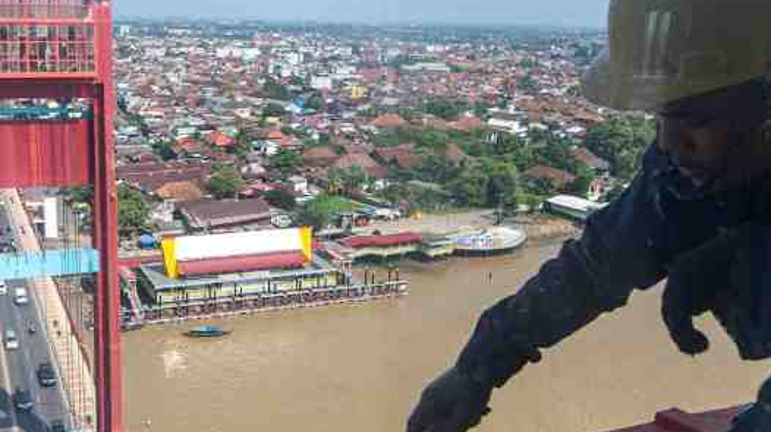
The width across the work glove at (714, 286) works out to 0.10 m.
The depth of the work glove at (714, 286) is 1.21 m.
